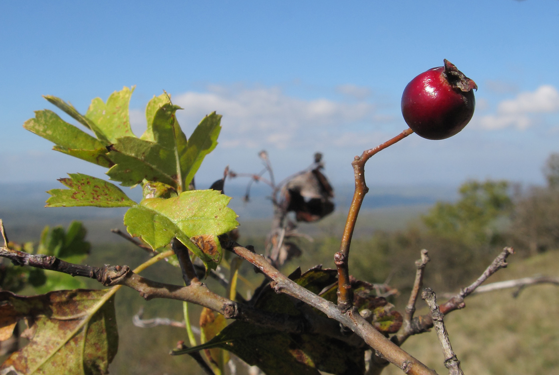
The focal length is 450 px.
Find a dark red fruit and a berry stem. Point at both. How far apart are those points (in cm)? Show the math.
Dark red fruit: at (439, 102), depth ≈ 5.7 cm
Berry stem: at (353, 220), depth ≈ 5.6 cm
Offset in the image plane ≈ 1.9 cm
Depth offset = 5.7 − 5.6 = 0.1 cm
Total distance = √(offset in the image plane² + depth offset²) = √(1.9² + 0.1²) = 1.9 cm
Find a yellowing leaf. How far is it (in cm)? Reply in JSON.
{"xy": [88, 193], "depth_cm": 6.7}
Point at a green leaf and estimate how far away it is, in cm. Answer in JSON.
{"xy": [184, 222], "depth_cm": 6.6}
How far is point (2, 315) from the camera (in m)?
0.074
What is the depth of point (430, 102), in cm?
5.8
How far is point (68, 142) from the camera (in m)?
0.080
